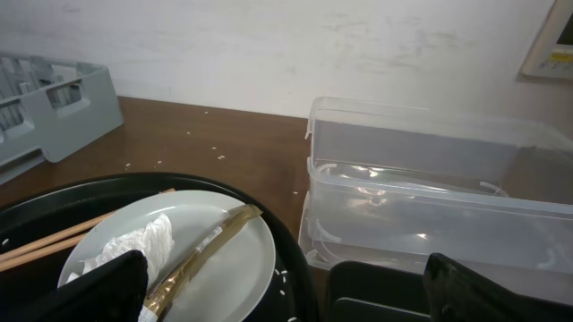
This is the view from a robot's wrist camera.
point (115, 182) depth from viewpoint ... 0.37 m
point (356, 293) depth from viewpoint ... 0.27 m
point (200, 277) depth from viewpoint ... 0.28 m
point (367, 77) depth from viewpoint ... 0.57 m
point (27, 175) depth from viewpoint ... 0.39 m
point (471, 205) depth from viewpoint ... 0.26 m
